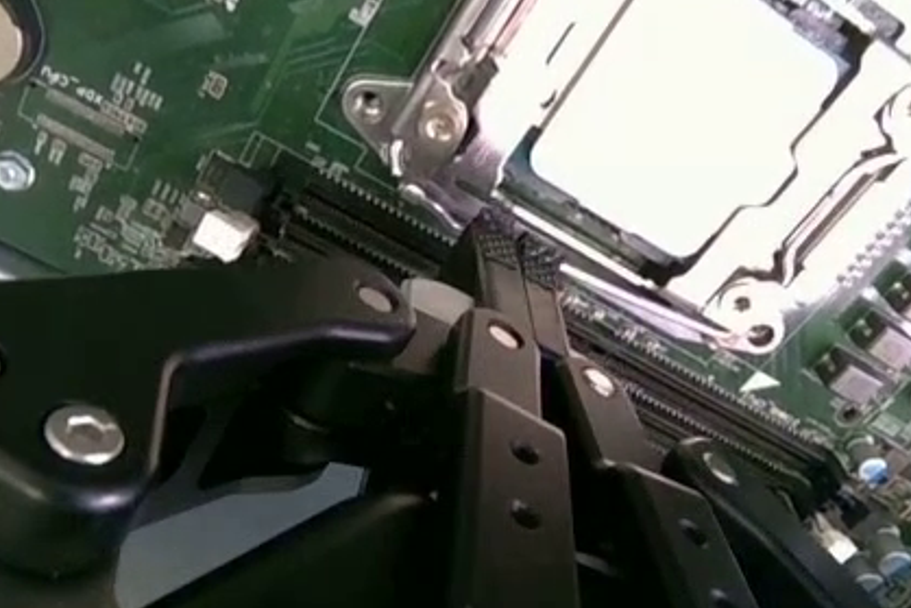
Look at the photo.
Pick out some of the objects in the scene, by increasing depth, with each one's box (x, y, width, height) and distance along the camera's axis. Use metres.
silver screw: [44, 405, 80, 61], 0.071 m
silver screw: [357, 285, 40, 29], 0.114 m
cylindrical capacitor: [848, 436, 41, 50], 0.190 m

